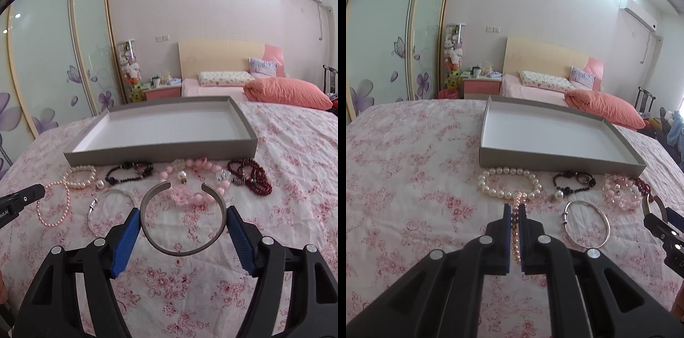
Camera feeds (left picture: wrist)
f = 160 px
Between pixel [189, 46] and pixel [110, 210], the one that lies farther from the camera is pixel [189, 46].
Of pixel [259, 206] and pixel [73, 85], the more distant from the viewpoint is pixel [73, 85].
With pixel [143, 295] set to zero depth, pixel [134, 88] sits at 180.1 cm.
Pixel [149, 91] has a depth from the camera of 181.5 cm.
